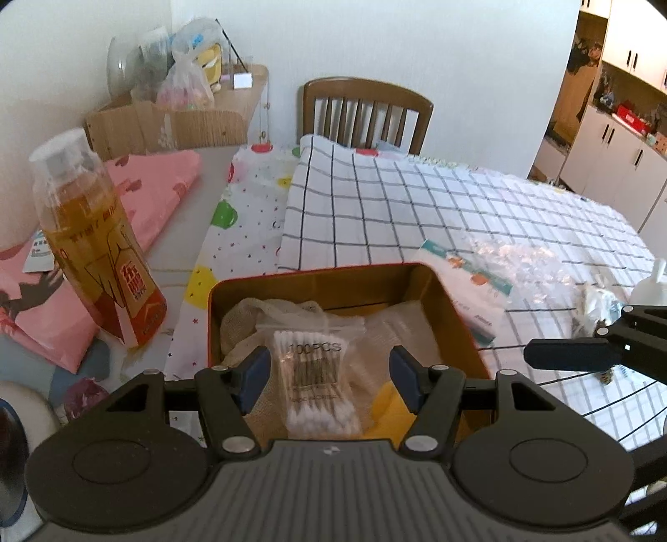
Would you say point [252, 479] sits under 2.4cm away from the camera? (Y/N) N
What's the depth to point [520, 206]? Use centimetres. about 48.0cm
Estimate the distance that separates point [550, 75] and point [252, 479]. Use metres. about 1.608m
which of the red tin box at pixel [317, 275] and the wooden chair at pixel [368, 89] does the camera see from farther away the wooden chair
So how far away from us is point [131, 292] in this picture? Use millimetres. about 208mm
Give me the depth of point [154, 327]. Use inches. about 9.7in
